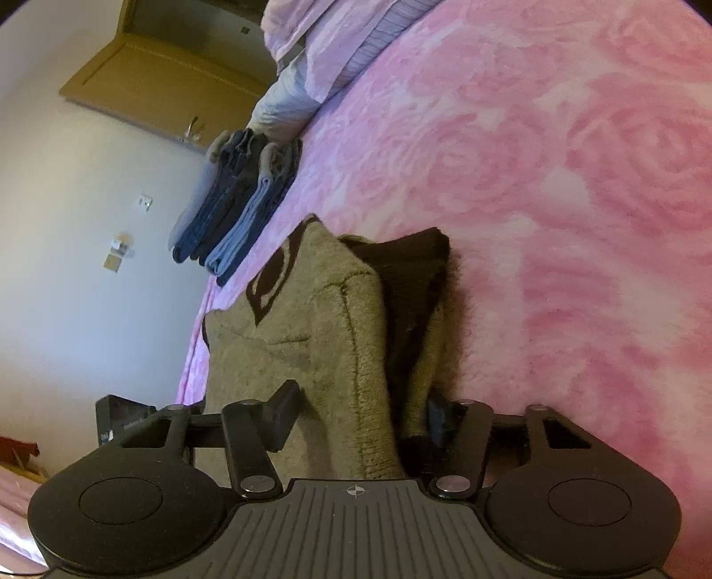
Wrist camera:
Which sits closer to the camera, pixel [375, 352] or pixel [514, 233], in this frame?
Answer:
Pixel [375, 352].
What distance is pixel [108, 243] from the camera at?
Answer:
1422 millimetres.
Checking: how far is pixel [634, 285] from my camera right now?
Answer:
99 millimetres.
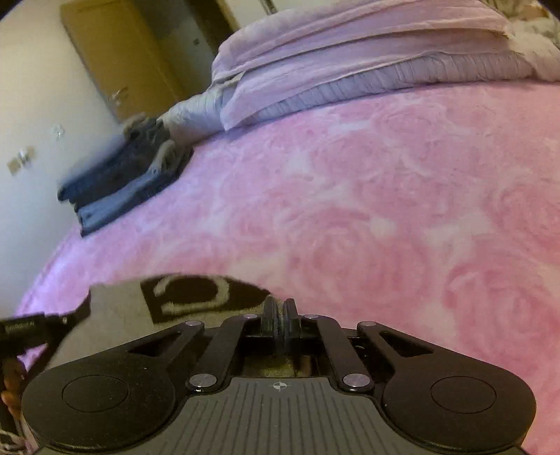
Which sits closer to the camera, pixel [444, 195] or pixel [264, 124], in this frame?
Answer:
Pixel [444, 195].
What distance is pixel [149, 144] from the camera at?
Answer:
537 millimetres.
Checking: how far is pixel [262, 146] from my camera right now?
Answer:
475 millimetres.
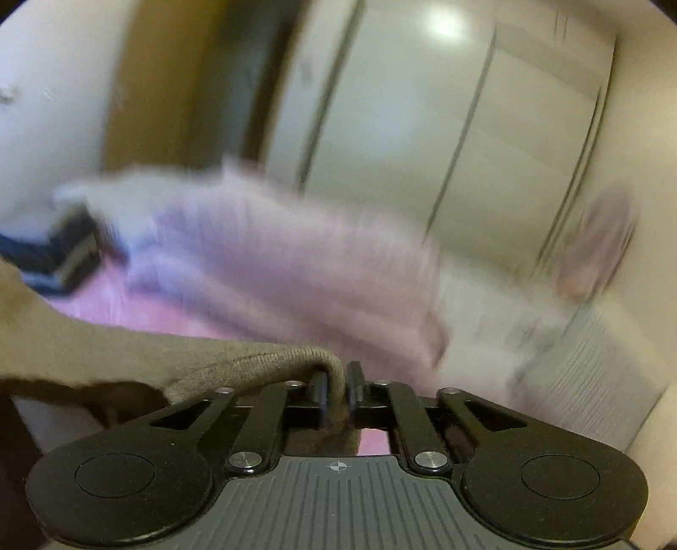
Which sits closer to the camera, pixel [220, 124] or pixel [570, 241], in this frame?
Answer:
Pixel [570, 241].
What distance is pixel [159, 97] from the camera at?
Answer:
1686 millimetres.
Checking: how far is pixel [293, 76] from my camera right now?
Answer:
1795 millimetres.
